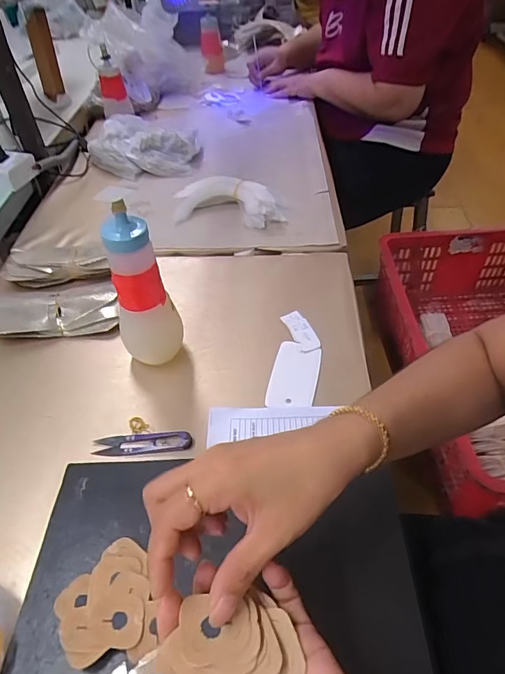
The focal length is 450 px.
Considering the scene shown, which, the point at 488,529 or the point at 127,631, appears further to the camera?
the point at 488,529

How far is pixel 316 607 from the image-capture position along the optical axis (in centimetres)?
37.1

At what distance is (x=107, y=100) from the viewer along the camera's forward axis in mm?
963

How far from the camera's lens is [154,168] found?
84.4 cm

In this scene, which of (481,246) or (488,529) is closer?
(488,529)

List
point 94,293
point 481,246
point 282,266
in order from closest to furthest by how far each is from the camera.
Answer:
point 94,293, point 282,266, point 481,246

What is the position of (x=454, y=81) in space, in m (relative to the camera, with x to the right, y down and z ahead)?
(0.449, -0.567, 0.997)

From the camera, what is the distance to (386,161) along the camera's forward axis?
104.4cm

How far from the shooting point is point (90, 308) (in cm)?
59.8

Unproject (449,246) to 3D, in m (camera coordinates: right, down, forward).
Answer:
(0.440, -0.202, 1.003)

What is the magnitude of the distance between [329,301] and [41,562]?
1.446 feet

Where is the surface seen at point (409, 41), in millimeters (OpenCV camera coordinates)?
(303, -571, 865)

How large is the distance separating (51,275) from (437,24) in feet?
2.804

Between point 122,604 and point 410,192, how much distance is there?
3.620 ft

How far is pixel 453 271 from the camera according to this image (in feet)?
3.495

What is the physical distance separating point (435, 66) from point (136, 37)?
70.6cm

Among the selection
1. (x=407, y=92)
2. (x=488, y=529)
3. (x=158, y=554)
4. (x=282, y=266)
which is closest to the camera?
(x=158, y=554)

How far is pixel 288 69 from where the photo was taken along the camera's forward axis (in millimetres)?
1188

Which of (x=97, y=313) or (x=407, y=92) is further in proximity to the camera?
(x=407, y=92)

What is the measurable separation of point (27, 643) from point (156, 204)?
615mm

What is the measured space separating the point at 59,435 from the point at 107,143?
608 mm

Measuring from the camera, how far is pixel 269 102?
106.0 centimetres

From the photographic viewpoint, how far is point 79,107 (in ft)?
3.319
